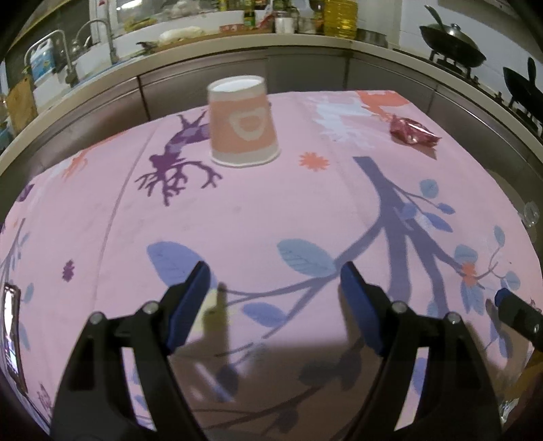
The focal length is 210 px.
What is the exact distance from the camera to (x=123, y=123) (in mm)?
411

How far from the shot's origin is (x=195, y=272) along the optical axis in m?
0.101

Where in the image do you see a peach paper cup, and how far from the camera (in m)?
[243, 122], 0.177 m

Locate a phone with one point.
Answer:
(11, 332)

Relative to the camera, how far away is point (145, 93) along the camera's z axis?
1.306 ft

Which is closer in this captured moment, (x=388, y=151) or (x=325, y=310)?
(x=325, y=310)

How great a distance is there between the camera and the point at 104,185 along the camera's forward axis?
0.695ft

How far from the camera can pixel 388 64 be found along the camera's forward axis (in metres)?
0.521

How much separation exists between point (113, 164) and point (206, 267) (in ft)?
0.866

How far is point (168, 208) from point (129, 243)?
5.1 cm

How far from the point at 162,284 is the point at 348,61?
94.0cm

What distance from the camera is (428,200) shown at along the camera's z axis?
0.604 feet

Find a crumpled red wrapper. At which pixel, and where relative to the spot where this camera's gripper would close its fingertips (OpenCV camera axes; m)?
(412, 132), offset (0.189, -0.147, 0.095)

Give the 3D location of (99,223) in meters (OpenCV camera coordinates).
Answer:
(-0.195, 0.009, 0.172)

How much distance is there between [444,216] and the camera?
17.0 cm

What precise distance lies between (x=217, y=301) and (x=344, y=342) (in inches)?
3.54

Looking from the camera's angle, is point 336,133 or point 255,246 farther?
point 336,133

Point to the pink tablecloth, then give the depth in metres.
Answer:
(271, 210), 0.178 metres

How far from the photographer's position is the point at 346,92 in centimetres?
38.3

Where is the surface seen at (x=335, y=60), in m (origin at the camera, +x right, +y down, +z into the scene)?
(0.237, -0.603, 0.632)

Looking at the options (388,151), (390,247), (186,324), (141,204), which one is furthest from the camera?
(388,151)

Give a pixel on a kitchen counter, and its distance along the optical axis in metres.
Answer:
(305,40), 0.508 metres
